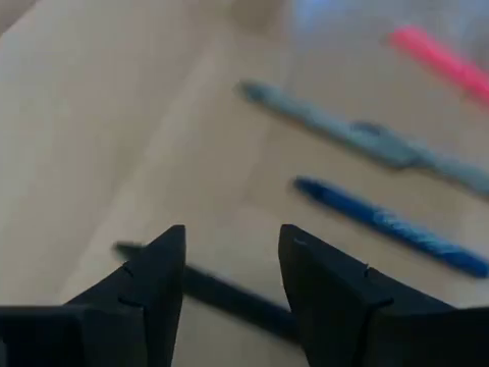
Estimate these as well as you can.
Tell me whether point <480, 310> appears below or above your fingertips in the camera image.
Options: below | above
below
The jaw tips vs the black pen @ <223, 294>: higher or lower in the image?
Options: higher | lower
higher
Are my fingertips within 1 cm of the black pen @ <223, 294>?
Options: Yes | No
No
